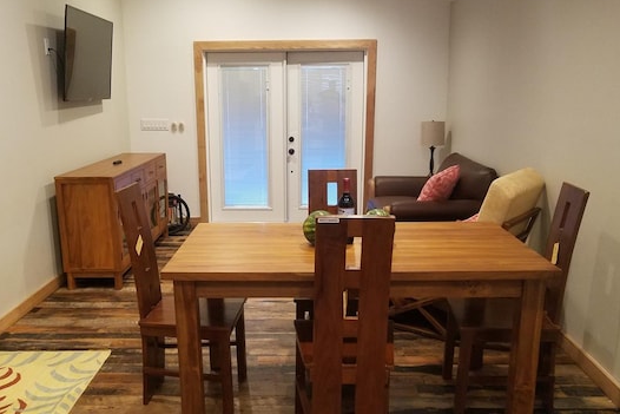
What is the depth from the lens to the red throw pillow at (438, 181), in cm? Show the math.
Edges: (416, 200), (459, 165)
Real span across the view ≈ 43.3 cm
Span in pixels = √((459 - 416)² + (200 - 165)²) = 55 px
Focal length ≈ 530 px
Depth = focal length · real span / span in pixels = 530 · 43.3 / 55 = 417.3 cm
